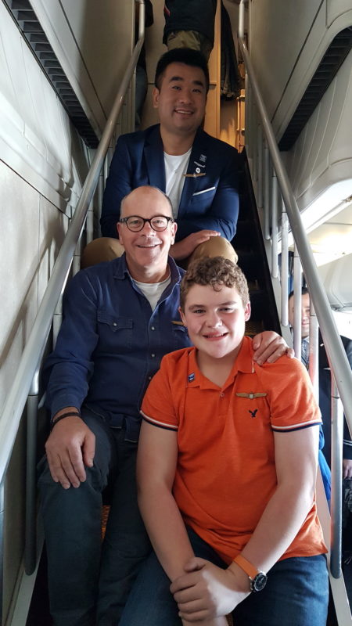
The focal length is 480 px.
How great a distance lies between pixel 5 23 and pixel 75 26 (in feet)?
2.66

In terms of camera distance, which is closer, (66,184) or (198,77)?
(66,184)

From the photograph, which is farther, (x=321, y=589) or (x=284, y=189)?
(x=284, y=189)

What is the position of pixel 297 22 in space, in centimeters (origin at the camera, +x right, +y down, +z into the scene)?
(53, -126, 210)

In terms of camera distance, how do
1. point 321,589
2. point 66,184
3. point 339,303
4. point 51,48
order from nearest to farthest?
1. point 321,589
2. point 51,48
3. point 66,184
4. point 339,303

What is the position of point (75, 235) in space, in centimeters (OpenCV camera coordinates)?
(-32, -25, 156)

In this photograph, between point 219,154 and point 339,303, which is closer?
point 219,154

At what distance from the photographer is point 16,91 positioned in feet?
4.35

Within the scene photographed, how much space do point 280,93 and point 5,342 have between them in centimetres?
194

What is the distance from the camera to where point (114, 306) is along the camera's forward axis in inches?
57.9

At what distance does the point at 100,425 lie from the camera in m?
1.31

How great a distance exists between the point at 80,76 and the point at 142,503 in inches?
68.7

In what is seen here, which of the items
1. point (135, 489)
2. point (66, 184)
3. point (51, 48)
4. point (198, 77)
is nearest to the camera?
point (135, 489)

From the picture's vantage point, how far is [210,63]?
13.5 feet

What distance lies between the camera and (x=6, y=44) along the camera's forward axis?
1275 mm

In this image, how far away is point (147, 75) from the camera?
4004 millimetres

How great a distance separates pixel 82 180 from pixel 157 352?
3.90ft

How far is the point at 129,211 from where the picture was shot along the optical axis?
153 centimetres

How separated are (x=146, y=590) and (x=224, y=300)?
2.15 ft

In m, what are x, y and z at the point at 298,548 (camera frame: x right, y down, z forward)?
(0.27, 0.51, 1.05)

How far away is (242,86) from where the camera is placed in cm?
447

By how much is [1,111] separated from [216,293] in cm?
67

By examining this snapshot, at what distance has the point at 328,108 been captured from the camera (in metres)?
1.90
